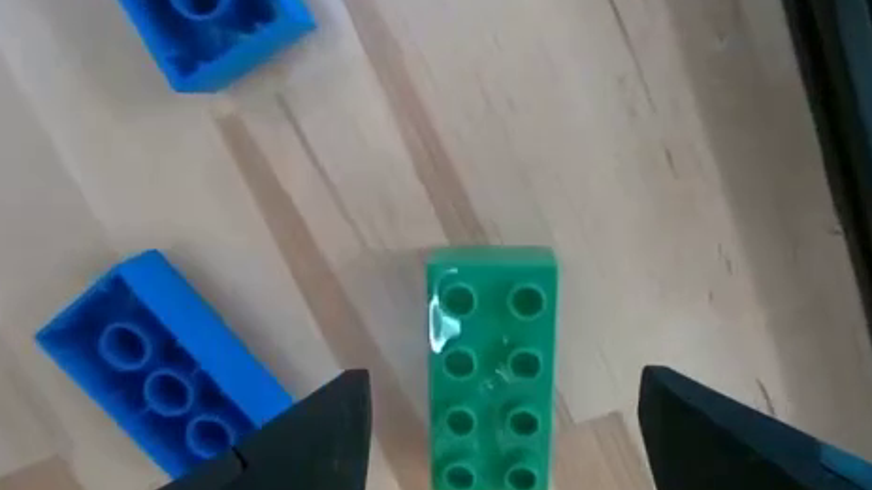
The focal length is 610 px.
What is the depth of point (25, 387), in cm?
18.1
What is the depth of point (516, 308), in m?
0.144
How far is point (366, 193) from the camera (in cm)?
15.9
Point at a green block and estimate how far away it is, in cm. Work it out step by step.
Pixel: (490, 372)
Edges: (428, 370), (554, 370)
Size in the image = 554 − 428 = 126 px
True size ≈ 3.1 cm
Distance = focal length × true size ÷ size in the image = 610 × 3.1 ÷ 126 = 15.0 cm
